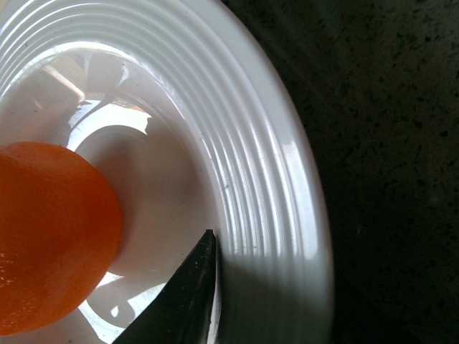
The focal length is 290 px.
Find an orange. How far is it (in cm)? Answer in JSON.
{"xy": [61, 213], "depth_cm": 9.8}
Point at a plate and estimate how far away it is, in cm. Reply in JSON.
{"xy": [161, 89], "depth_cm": 9.3}
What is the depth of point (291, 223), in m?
0.069
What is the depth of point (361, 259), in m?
0.093
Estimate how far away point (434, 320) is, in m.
0.084
